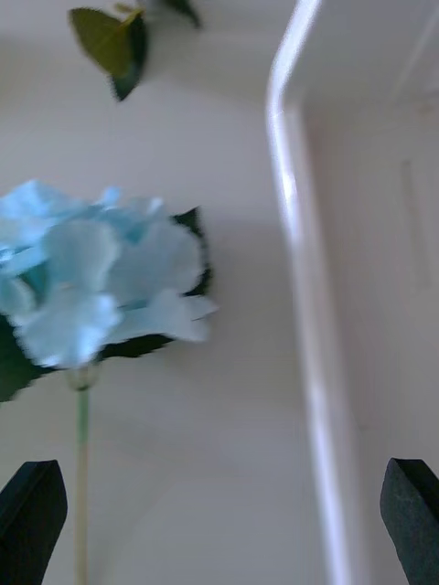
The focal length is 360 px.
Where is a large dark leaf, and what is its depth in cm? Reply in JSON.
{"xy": [137, 33], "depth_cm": 24.3}
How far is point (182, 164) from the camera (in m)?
0.240
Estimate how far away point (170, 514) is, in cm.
23.1
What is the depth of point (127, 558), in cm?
23.5
